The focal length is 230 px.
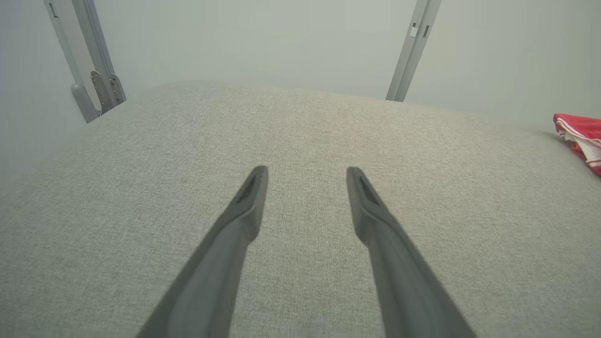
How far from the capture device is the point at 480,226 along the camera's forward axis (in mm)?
227

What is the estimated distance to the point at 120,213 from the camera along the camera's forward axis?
0.662 feet

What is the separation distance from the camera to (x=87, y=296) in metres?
0.154

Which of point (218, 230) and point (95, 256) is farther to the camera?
point (95, 256)

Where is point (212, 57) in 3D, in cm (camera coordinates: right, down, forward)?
(-29.3, -34.7, 75.2)

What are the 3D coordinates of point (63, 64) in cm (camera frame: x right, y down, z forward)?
(-67.8, -28.0, 61.0)

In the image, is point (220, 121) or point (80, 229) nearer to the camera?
point (80, 229)

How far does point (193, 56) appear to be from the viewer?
0.751 m

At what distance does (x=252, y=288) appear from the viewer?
0.171m

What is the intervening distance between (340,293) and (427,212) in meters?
0.126

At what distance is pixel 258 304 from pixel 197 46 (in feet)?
2.634

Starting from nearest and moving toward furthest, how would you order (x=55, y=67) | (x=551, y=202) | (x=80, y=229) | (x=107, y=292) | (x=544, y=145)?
(x=107, y=292)
(x=80, y=229)
(x=551, y=202)
(x=544, y=145)
(x=55, y=67)

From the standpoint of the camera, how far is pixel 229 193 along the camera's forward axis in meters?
0.229

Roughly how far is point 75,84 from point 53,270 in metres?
0.779

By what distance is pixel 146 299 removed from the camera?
15.8 cm

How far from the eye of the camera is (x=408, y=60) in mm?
738

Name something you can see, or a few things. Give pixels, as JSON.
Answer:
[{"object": "garment", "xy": [582, 141]}]

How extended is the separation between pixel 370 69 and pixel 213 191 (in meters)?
0.700
